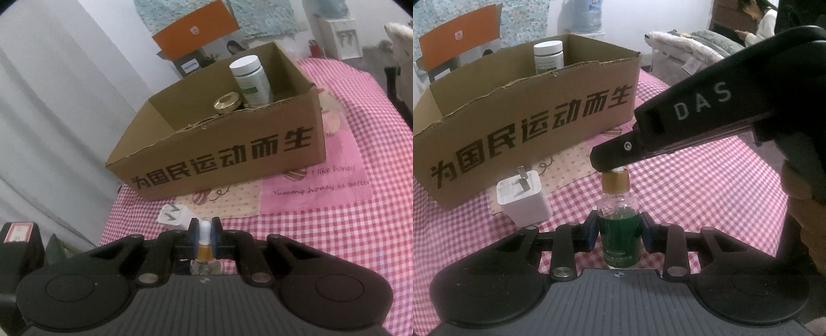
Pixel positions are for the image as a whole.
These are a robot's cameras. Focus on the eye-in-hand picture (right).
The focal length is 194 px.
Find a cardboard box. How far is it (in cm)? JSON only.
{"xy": [557, 122], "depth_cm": 20.1}
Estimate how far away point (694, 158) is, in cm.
24.2
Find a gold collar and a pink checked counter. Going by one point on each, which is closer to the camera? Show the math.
Gold collar: at (615, 182), depth ≈ 12.3 cm
Pink checked counter: at (696, 196), depth ≈ 20.3 cm
Compare the depths: 12.3 < 20.3
Closer to the camera: gold collar
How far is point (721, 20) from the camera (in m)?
1.852
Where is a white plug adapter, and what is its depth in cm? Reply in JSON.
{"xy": [522, 197], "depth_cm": 13.9}
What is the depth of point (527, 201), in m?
0.144
